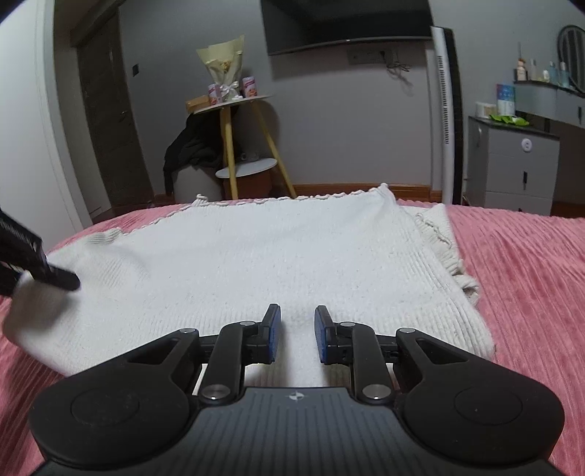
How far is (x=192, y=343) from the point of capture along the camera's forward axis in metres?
0.081

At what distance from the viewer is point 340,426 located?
4.6cm

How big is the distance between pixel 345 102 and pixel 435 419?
5.580 feet

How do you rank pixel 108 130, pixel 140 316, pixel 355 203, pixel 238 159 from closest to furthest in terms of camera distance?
1. pixel 140 316
2. pixel 355 203
3. pixel 238 159
4. pixel 108 130

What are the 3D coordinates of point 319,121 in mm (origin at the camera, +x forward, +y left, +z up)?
(1572, -169, 780)

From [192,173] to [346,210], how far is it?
5.138 ft

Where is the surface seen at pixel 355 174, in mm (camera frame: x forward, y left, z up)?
(1673, -400, 464)

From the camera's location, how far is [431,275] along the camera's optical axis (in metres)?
0.172

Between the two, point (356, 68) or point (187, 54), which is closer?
point (356, 68)

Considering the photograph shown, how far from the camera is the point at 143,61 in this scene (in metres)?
1.657

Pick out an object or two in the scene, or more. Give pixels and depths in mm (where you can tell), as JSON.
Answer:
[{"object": "wall TV", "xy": [347, 26], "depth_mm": 1103}, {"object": "yellow-legged side table", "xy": [229, 146], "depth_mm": 1415}, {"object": "white tower fan", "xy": [444, 109], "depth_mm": 1055}, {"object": "pink bedspread", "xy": [529, 275]}, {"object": "grey cabinet", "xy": [512, 164], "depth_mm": 871}]

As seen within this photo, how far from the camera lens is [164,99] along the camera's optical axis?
1.810 metres

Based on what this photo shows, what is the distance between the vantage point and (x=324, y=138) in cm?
162.1

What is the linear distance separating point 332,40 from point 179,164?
1.201 m

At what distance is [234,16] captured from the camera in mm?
1303

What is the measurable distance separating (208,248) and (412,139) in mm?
1547

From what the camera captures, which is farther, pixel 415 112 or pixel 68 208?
pixel 415 112

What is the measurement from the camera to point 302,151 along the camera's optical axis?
1.711 meters
